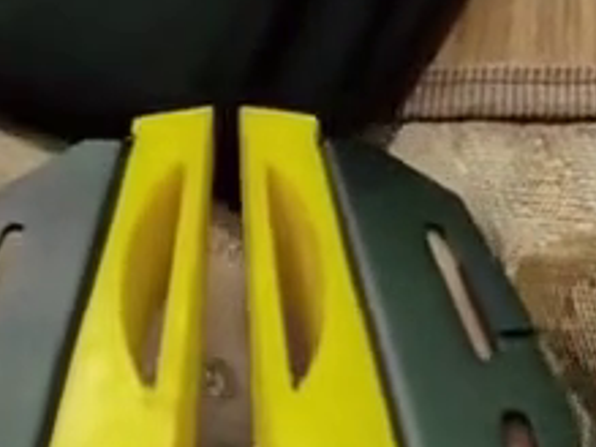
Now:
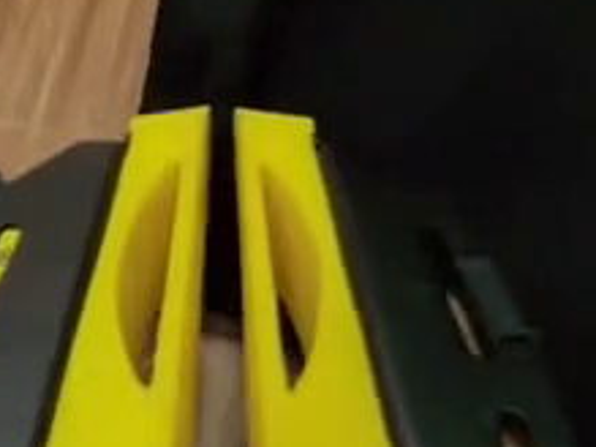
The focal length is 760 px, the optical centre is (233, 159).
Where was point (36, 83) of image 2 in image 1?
out of view
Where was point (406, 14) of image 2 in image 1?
out of view
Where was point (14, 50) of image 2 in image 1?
out of view
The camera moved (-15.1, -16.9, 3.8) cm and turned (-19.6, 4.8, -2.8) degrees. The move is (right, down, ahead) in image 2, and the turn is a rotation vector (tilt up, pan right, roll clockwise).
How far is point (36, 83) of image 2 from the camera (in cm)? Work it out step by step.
Same point in image 1: out of view, so can't triangulate
Depth by eye ≈ 25.9 cm
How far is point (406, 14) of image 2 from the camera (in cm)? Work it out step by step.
Same point in image 1: out of view, so can't triangulate
Depth by eye ≈ 19.1 cm
